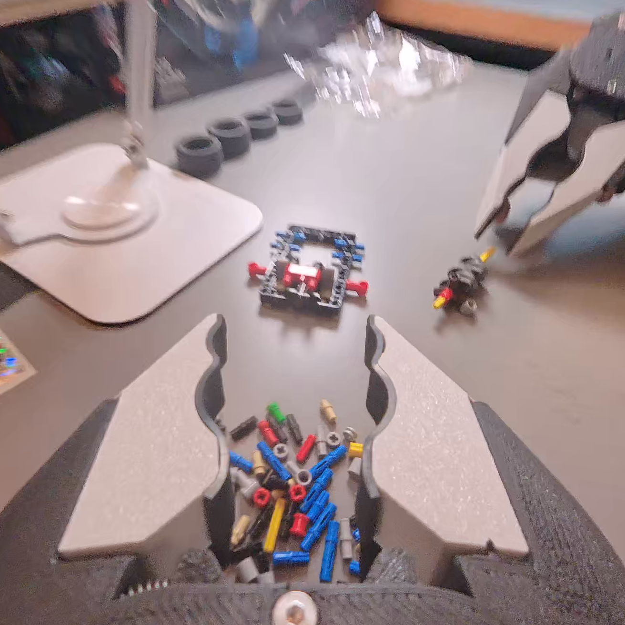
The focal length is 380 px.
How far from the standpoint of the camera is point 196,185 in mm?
362

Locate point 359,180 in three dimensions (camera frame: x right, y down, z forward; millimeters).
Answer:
(44, -125, 391)

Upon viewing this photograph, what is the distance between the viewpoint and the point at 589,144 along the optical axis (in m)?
0.276

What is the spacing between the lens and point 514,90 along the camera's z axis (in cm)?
57.8

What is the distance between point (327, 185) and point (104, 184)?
0.201 m

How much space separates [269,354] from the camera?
0.237 metres

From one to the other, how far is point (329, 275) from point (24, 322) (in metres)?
0.201

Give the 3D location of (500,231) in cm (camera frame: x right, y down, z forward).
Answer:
(15.8, -6.6, 34.2)

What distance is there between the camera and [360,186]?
38.4 centimetres

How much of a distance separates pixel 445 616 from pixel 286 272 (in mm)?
219

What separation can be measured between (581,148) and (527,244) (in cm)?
8.8

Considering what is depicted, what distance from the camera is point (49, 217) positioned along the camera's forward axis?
0.309 m

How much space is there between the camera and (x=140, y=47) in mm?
301

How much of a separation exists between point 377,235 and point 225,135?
18.8 cm

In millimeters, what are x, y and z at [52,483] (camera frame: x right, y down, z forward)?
(-49, 32, 66)

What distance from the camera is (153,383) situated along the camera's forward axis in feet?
0.310

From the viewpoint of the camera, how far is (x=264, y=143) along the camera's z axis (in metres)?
0.436
